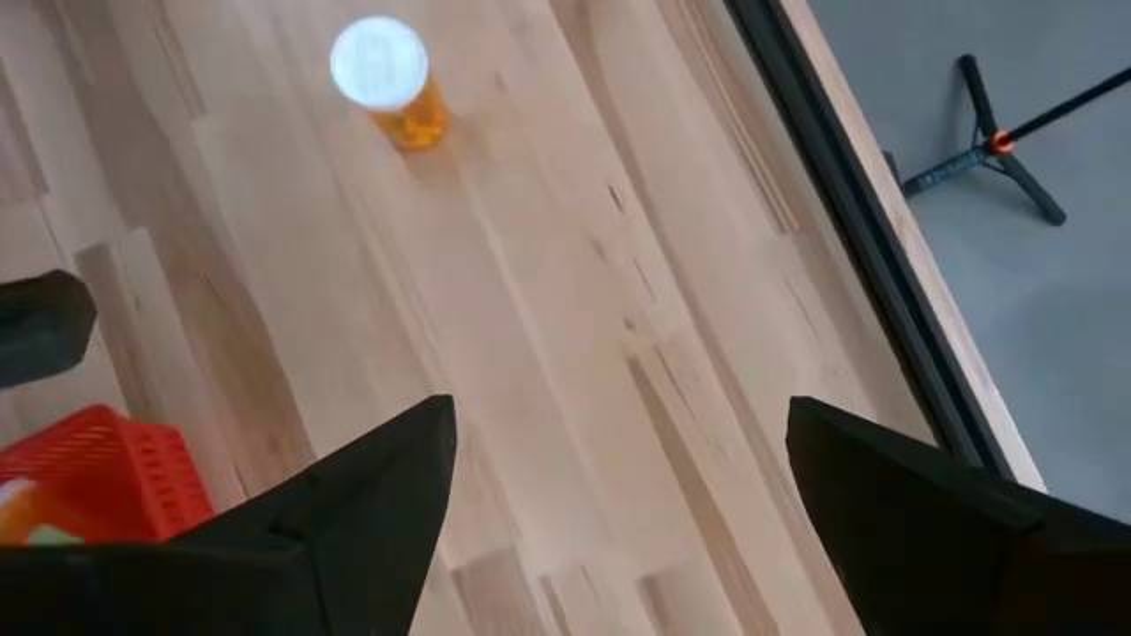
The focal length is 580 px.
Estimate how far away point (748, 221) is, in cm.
32.6
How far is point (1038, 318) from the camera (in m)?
1.153
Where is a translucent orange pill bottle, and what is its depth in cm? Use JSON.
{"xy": [379, 55], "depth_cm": 26.8}
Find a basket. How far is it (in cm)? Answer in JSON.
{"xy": [103, 460], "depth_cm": 29.1}
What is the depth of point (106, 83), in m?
0.336
